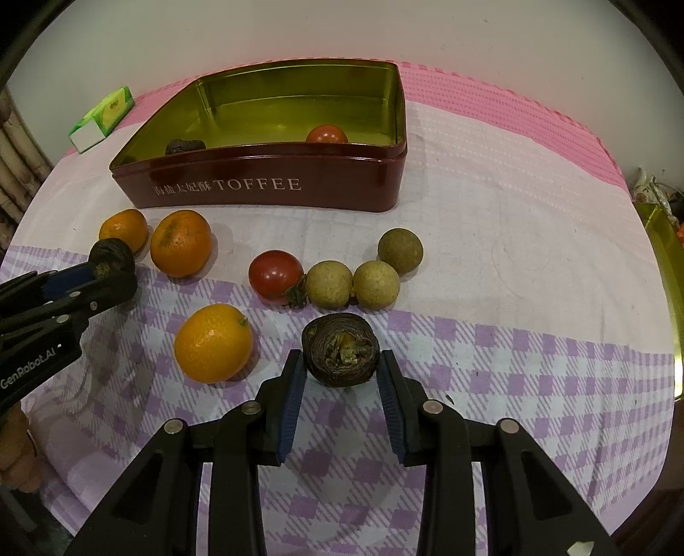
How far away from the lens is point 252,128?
0.700 ft

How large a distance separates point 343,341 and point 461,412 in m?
0.073

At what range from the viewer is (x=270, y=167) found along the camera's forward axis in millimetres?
137

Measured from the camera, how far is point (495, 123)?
8.86 inches

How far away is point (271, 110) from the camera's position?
228 millimetres

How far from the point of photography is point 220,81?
211 mm

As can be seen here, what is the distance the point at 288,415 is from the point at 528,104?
1.575ft

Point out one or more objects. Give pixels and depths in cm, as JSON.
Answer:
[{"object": "tomato", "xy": [276, 276], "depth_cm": 12.2}]

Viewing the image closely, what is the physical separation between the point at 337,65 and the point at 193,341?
27.6cm

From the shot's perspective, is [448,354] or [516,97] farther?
[516,97]

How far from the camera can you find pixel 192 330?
0.343 feet

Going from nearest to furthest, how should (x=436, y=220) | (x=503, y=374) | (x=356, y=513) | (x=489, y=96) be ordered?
1. (x=356, y=513)
2. (x=503, y=374)
3. (x=436, y=220)
4. (x=489, y=96)

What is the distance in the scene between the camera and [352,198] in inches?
6.10

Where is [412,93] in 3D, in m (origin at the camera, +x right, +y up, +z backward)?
(0.087, 0.236, -0.244)

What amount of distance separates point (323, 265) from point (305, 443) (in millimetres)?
87

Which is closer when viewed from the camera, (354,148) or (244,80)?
(354,148)

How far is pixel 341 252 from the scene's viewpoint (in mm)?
152

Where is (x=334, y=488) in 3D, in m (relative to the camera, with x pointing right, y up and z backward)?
(-0.003, -0.095, -0.101)
